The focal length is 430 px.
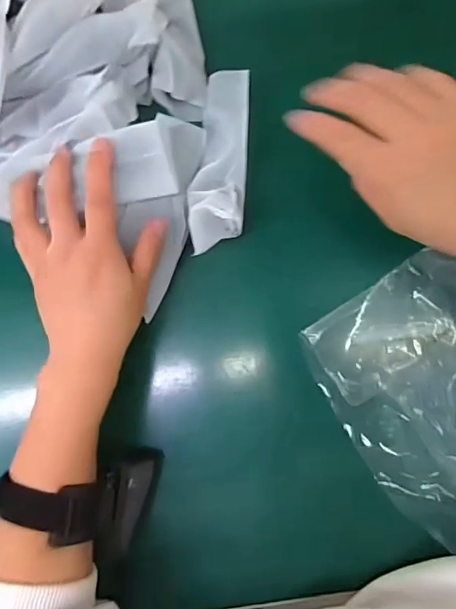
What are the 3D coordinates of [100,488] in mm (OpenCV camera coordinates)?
(-89, 130, 318)

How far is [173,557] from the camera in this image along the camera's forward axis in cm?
39.0

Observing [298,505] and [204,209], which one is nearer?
[204,209]

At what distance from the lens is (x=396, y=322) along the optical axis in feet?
1.11

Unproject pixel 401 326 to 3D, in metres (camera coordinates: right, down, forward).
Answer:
(0.139, 0.018, 0.341)

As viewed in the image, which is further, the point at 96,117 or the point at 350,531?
the point at 350,531

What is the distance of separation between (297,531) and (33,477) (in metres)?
0.24

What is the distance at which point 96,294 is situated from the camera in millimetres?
301

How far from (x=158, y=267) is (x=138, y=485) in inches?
6.52

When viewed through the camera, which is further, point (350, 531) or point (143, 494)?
point (350, 531)

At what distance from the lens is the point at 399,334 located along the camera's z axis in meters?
0.34

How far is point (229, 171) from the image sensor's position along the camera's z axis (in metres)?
0.33

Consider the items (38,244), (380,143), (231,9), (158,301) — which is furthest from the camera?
(231,9)

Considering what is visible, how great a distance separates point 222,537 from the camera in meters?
0.40

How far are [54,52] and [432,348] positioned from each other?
1.208 ft

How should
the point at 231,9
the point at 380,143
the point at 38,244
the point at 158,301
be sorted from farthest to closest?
the point at 231,9
the point at 158,301
the point at 38,244
the point at 380,143

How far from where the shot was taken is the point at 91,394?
0.987 ft

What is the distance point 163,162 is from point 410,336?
23.2 cm

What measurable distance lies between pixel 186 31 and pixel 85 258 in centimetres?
20.7

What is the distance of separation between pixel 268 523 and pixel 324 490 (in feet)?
0.20

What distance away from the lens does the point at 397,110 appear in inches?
9.05

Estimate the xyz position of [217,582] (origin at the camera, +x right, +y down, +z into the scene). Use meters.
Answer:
(-0.009, 0.238, 0.387)

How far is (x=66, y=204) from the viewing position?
0.31 metres
